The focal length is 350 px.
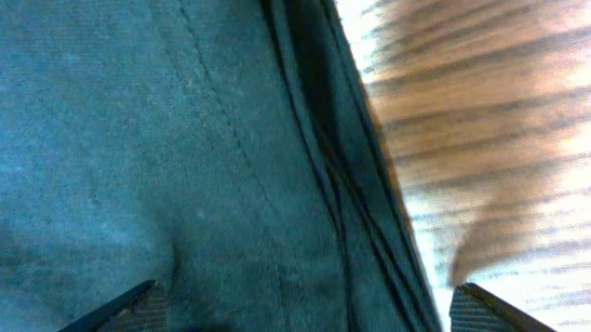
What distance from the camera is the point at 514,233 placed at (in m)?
0.089

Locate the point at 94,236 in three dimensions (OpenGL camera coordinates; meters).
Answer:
(-0.061, -0.022, -0.109)

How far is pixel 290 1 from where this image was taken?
76 mm

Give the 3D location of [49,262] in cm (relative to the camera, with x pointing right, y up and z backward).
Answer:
(-8.1, -3.2, -11.7)

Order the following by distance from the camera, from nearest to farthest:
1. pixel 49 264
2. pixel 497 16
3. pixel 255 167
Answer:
pixel 497 16, pixel 255 167, pixel 49 264

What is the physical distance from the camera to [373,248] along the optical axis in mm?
98

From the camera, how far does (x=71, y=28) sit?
84mm

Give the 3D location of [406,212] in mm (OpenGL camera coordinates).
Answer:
(30, -12, -92)

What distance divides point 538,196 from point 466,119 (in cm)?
2.7

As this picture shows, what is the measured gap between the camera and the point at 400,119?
0.083 m

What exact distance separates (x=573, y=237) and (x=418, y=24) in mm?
67

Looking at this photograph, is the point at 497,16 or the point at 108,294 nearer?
the point at 497,16

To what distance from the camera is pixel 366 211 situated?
94mm

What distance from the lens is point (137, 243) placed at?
10.7 centimetres

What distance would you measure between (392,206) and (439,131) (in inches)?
0.91

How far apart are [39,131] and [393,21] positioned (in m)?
0.097

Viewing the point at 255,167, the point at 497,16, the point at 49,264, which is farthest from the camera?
the point at 49,264

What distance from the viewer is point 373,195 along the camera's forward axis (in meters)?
0.092

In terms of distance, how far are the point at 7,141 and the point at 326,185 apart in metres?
0.091

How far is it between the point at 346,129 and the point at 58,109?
7.6 cm

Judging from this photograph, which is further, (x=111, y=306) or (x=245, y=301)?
(x=245, y=301)

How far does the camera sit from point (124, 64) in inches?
3.40
